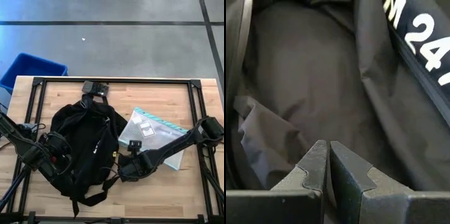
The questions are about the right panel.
Prompt: What's the gripper-frame vertical offset between the gripper's line and the white lettering at (435, 46)?
(a) down by 5.1 centimeters
(b) up by 5.1 centimeters
Response: b

Prompt: fingertips to the white lettering at (435, 46), forward component along the tool axis only?
(a) 4.2 centimeters
(b) 9.0 centimeters
(c) 19.7 centimeters
Response: b

Prompt: gripper to the white lettering at (435, 46): go left or go right?
(a) right
(b) left
Response: a

